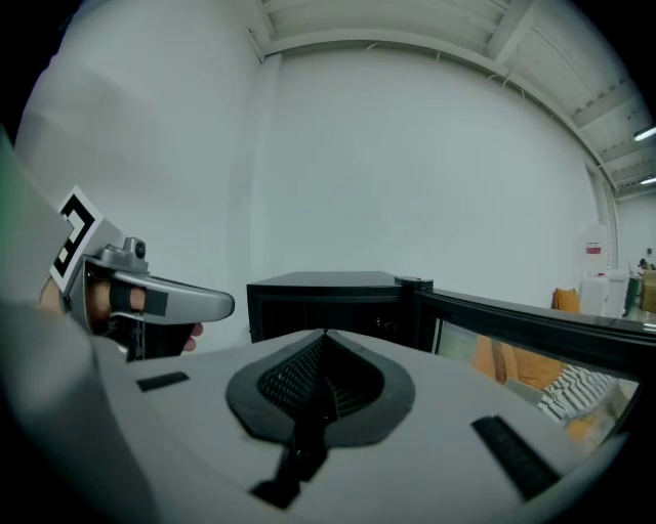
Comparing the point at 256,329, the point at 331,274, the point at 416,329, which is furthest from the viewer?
the point at 331,274

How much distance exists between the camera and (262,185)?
66.5 centimetres

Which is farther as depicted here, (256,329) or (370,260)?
(370,260)

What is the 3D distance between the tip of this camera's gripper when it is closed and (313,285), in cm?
21.2

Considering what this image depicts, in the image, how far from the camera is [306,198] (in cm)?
65.0

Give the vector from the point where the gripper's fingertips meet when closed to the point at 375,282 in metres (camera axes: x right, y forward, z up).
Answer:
(0.115, 0.228, -0.005)

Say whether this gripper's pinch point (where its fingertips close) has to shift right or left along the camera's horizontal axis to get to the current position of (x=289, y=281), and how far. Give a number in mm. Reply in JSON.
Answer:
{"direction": "left", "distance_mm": 86}

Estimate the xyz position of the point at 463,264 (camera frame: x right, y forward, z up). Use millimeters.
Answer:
(631, 580, -35)

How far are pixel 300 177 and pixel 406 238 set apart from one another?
538 mm

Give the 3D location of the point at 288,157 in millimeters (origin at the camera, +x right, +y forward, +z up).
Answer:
(-187, 656, 481)

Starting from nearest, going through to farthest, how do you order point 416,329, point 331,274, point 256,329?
point 416,329 < point 256,329 < point 331,274

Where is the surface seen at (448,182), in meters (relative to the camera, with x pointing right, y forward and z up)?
(0.574, 0.582, 0.354)

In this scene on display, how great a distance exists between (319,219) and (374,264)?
30.0 cm

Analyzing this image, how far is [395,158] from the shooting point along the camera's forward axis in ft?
2.00

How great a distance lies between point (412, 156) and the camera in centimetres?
60.0

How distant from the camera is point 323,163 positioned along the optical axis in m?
0.64

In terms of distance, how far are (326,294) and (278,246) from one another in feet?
1.44

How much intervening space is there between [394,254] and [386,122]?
67.8 centimetres

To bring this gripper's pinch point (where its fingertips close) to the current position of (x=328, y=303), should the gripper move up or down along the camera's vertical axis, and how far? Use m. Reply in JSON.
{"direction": "down", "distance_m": 0.042}

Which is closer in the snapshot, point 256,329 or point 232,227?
point 256,329

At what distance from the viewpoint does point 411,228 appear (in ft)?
1.99

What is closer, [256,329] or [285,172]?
[256,329]

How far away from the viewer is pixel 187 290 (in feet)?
0.32

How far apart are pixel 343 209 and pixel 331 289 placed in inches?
17.05

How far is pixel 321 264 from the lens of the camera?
0.65 metres

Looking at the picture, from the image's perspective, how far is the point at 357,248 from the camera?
63.2 centimetres

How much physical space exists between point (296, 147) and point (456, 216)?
824 mm
